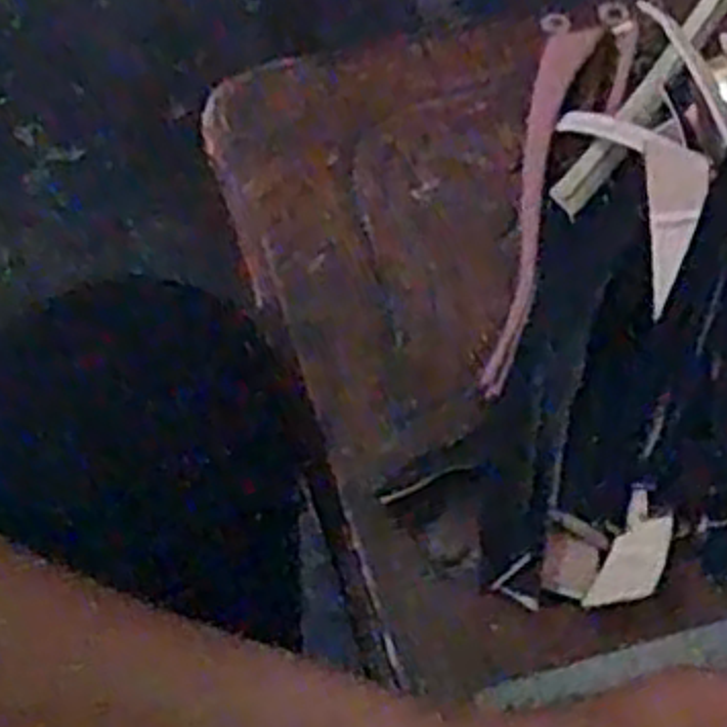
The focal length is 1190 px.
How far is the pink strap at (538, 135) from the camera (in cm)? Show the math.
Endpoints: (562, 16), (493, 398)
True size: about 15.8 cm
Apparent size = sqrt((562 - 493)^2 + (398 - 16)^2) = 388 px
Distance = focal length * true size / apparent size = 1190 * 15.8 / 388 = 48.5 cm
